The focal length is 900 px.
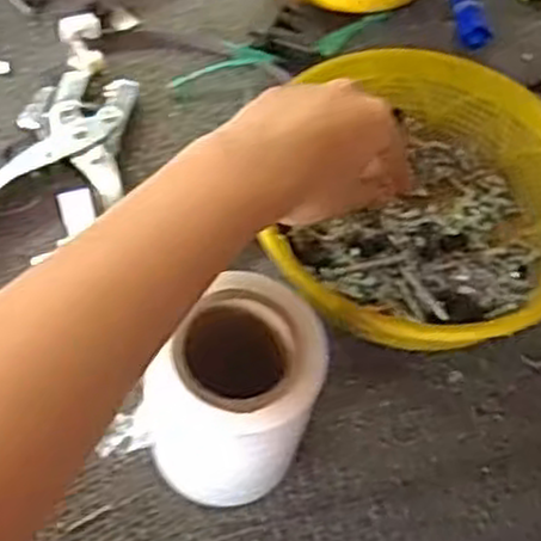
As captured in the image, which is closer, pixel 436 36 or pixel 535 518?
pixel 535 518

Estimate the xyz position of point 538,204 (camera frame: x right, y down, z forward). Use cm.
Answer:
(16.3, -4.1, 55.2)

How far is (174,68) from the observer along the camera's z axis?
0.622 m

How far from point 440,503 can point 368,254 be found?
0.139 metres

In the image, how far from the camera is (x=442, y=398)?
1.655 ft

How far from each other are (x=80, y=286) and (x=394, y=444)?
240mm

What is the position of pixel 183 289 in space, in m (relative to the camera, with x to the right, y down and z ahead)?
(-0.034, 0.007, 0.347)

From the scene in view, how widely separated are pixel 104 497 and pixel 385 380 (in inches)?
6.45

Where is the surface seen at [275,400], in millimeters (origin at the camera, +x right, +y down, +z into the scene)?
(2, 55, 388)

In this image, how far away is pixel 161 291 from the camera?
1.106 ft

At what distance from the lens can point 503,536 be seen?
1.528 ft

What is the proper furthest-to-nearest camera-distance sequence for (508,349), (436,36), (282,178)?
(436,36) → (508,349) → (282,178)

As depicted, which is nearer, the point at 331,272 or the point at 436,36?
the point at 331,272

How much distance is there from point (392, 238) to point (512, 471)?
143 millimetres

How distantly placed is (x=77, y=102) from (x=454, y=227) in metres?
0.252

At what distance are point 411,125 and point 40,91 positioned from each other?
24.2 cm

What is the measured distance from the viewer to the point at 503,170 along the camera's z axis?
1.874ft

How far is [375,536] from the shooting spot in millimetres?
460

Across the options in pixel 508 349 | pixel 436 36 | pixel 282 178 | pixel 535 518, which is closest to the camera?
pixel 282 178

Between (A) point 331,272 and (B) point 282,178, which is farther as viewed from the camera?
(A) point 331,272

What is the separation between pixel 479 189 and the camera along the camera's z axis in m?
0.566

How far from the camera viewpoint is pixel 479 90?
0.549 metres

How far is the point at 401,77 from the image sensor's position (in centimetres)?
55.9
